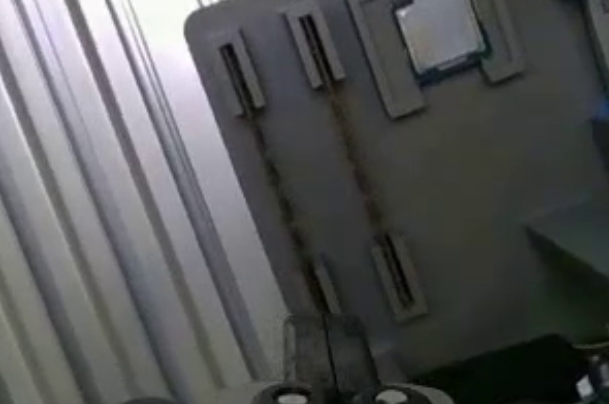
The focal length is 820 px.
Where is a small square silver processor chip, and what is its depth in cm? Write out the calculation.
Location: (442, 29)
Opposite edges: (406, 42), (478, 17)
Size in pixels = √((478 - 406)² + (42 - 17)²) = 76 px
Actual size ≈ 3.3 cm
Distance = focal length · actual size / size in pixels = 820 · 3.3 / 76 = 35.6 cm
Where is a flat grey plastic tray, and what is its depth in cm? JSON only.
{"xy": [490, 180], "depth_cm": 37.0}
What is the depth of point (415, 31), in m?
0.352
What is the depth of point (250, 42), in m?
0.360
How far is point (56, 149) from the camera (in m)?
0.372
